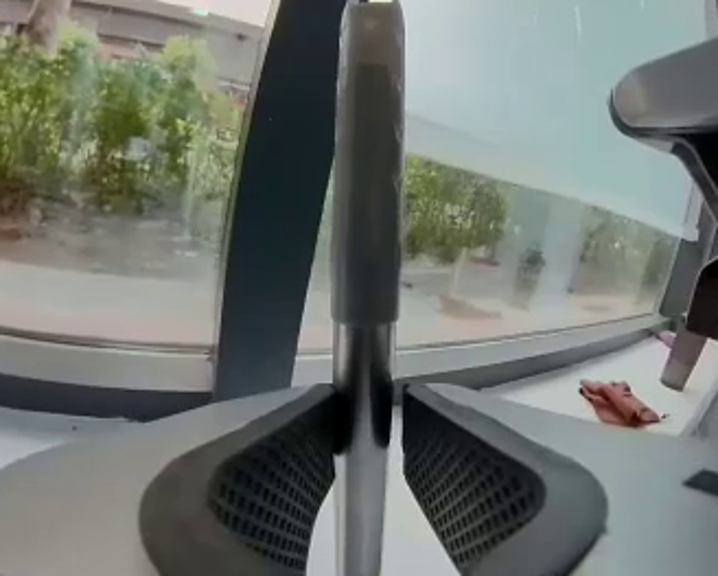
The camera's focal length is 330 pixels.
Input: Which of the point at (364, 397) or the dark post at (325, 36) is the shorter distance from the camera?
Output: Weighing the point at (364, 397) against the dark post at (325, 36) for camera distance, the nearer is the point at (364, 397).
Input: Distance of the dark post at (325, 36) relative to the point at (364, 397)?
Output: The vector from the point at (364, 397) to the dark post at (325, 36) has a length of 0.265 metres.
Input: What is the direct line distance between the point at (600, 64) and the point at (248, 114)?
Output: The point at (248, 114) lies at a distance from the point at (600, 64) of about 0.739 metres.
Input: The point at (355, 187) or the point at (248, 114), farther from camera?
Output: Depth comparison of the point at (355, 187) and the point at (248, 114): the farther is the point at (248, 114).
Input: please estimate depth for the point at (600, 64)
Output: Judging by eye, the point at (600, 64) is 0.493 metres from the camera.
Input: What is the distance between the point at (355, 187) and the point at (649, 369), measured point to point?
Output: The segment joining the point at (355, 187) and the point at (649, 369) has a length of 1.043 metres.
